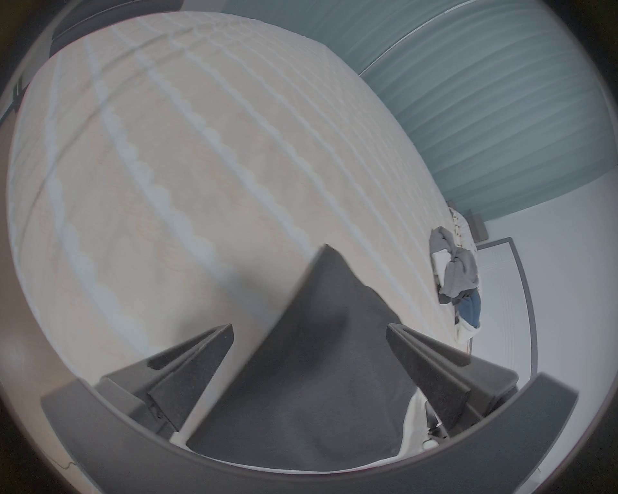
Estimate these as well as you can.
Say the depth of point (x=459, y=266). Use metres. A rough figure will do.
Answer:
0.36 m.
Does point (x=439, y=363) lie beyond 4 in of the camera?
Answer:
No.
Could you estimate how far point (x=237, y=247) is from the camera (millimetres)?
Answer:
130 mm.
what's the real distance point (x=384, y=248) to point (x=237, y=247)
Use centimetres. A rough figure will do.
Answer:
23 cm.
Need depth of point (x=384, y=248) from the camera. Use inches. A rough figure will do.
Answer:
10 in.
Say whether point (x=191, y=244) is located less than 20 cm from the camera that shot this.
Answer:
Yes.
